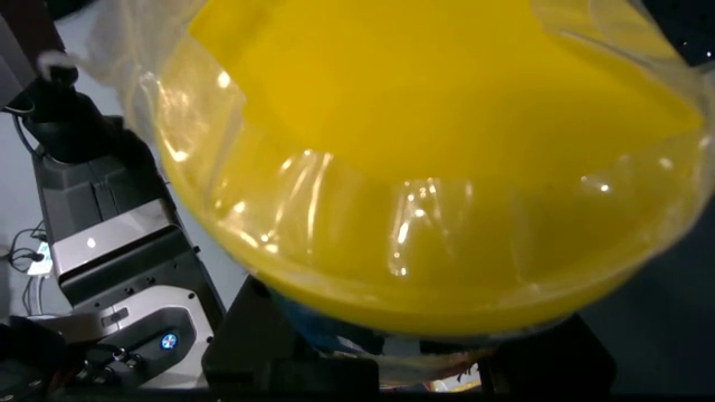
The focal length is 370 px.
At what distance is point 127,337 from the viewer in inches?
16.38

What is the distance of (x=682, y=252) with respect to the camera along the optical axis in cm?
26.1

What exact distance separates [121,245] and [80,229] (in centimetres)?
6.2

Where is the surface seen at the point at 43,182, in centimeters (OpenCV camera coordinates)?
(-42.8, -3.0, 49.9)

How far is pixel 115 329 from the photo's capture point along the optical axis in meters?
0.41

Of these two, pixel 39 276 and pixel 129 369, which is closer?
pixel 129 369

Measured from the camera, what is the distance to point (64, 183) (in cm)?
50.0

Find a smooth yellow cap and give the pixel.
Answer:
(425, 134)

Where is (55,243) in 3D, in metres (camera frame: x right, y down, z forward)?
(-0.374, 0.050, 0.455)

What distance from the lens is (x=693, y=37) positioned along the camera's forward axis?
0.33 meters

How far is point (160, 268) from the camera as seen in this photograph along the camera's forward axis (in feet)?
1.51

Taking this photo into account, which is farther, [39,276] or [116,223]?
[39,276]

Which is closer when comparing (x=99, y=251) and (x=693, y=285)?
(x=693, y=285)

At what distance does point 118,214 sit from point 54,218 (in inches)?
3.25

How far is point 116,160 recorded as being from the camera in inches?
20.65

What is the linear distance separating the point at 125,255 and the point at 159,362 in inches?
5.41

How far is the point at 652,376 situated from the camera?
0.715 ft

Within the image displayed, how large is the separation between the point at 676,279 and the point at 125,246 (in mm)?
545
